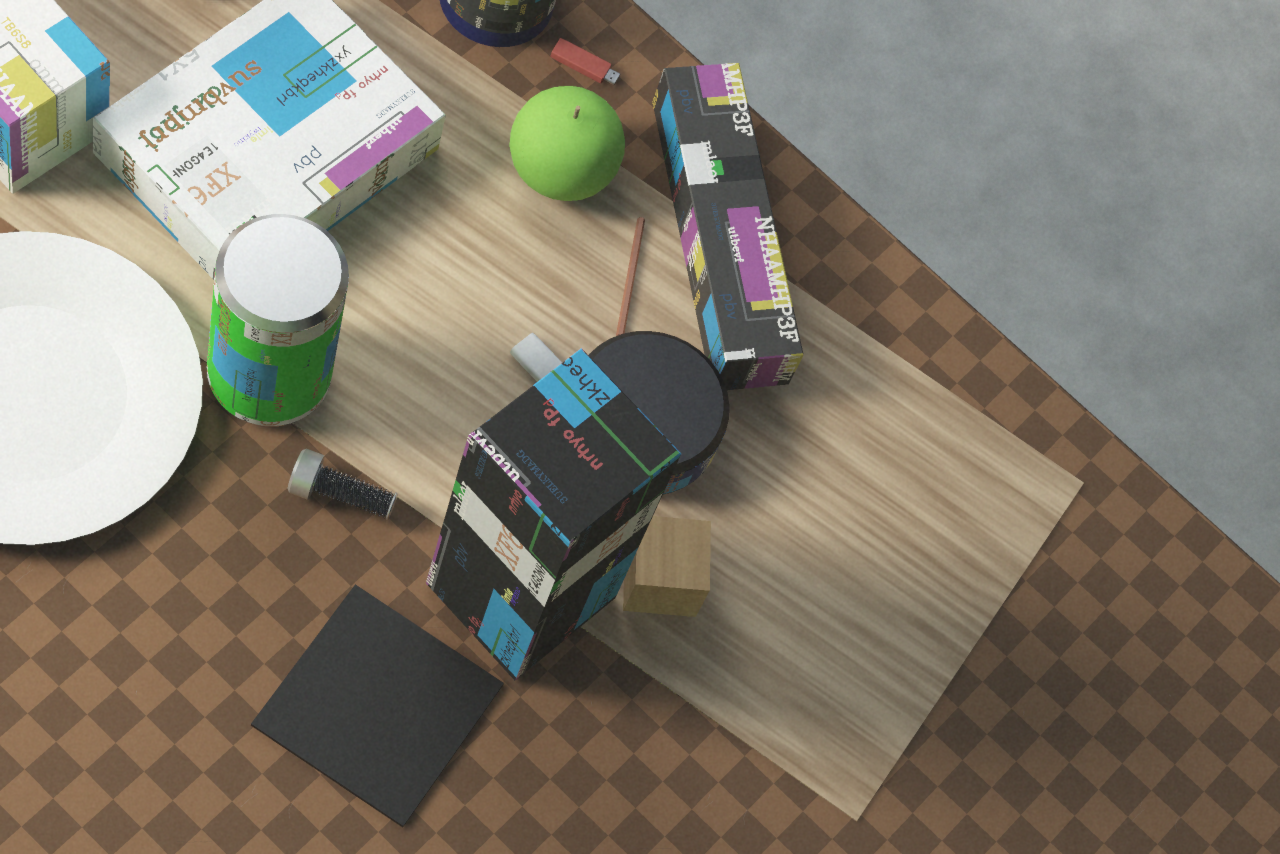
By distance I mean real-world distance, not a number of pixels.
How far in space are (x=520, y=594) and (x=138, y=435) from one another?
0.236m

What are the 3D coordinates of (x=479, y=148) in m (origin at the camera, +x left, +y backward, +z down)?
(0.090, -1.632, -0.156)

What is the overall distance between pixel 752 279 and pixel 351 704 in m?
0.319

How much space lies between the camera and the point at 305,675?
4.876ft

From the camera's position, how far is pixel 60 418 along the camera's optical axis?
4.982ft

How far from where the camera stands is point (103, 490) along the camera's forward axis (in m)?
1.499

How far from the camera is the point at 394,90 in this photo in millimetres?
1592

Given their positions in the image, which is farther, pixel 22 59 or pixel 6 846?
pixel 22 59

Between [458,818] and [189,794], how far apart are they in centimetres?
13.5

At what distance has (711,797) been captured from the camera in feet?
4.921

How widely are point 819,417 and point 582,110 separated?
0.212 m

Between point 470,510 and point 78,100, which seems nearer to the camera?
point 470,510

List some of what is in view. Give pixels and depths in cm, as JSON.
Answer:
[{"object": "box", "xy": [549, 512], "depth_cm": 133.8}]

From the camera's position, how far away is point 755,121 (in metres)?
1.671

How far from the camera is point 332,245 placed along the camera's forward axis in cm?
145.4

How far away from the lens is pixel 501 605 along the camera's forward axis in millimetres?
1452

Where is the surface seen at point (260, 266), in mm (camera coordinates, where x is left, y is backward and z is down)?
(188, -1443, -79)

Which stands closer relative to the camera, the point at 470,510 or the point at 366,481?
the point at 470,510
